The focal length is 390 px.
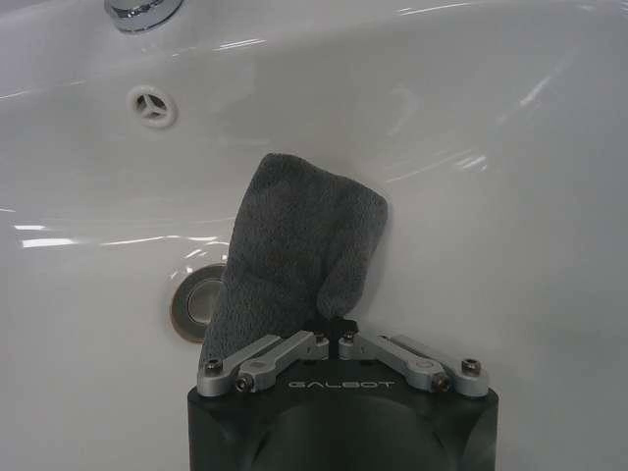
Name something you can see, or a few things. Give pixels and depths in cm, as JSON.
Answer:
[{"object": "towel", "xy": [295, 255], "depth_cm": 19.9}]

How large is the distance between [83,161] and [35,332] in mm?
138

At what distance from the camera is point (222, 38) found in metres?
0.200

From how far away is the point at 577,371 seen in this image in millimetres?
213

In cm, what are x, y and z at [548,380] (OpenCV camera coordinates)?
(13.5, 8.0, 21.4)

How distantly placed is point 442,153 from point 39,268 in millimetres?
297

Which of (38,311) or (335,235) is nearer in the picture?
(335,235)

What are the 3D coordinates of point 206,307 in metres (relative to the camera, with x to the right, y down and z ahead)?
(-0.071, 0.047, 0.263)

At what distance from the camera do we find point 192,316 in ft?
0.861

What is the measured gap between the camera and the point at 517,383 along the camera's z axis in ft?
0.709

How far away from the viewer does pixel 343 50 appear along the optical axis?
0.638ft

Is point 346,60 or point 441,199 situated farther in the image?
point 441,199

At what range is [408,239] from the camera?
9.54 inches

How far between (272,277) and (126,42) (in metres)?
0.159

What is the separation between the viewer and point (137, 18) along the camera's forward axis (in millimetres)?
215

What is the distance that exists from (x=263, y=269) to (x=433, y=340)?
0.377 feet

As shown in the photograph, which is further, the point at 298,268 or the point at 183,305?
the point at 183,305

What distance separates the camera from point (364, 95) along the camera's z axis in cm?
21.0
